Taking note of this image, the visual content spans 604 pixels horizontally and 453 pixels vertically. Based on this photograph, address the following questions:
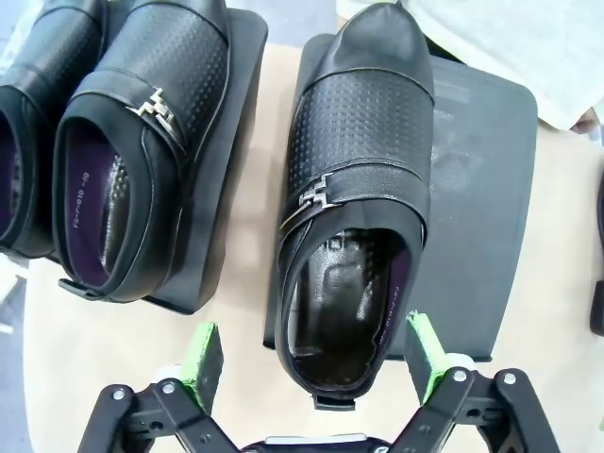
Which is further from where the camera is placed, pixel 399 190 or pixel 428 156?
pixel 428 156

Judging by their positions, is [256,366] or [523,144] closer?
[523,144]

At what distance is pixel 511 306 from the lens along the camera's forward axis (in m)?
0.336

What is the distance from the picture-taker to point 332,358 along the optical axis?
0.214 meters

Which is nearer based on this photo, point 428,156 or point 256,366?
point 428,156

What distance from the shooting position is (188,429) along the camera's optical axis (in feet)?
0.244

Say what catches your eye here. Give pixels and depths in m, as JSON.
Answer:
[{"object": "small metal buckle", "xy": [314, 196], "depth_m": 0.179}]

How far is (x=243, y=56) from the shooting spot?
0.765 feet

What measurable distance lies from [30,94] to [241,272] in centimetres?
24.5

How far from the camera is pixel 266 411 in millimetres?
315

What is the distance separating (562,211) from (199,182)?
42.9 centimetres

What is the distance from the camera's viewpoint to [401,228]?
16.7 centimetres

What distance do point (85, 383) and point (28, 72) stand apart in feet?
1.072

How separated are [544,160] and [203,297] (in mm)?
431

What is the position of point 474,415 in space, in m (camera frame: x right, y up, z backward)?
(0.053, -0.057, -0.084)

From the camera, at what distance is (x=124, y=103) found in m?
0.162

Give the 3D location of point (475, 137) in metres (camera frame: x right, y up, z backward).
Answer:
(0.139, 0.073, -0.242)

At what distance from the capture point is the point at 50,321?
1.028 feet
